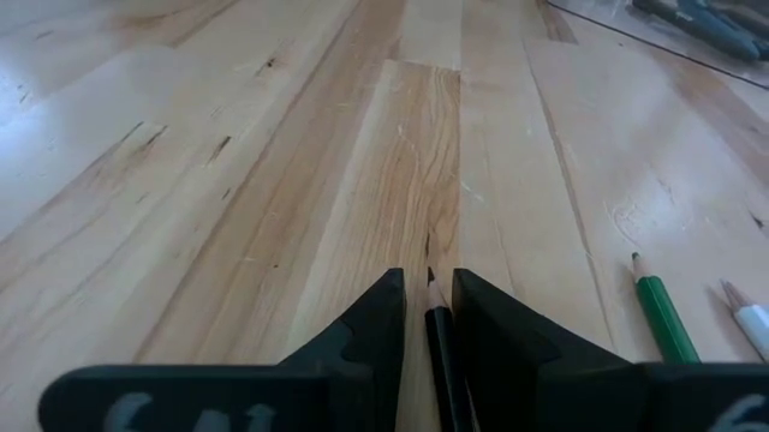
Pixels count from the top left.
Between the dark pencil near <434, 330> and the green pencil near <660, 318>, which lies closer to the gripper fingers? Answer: the dark pencil
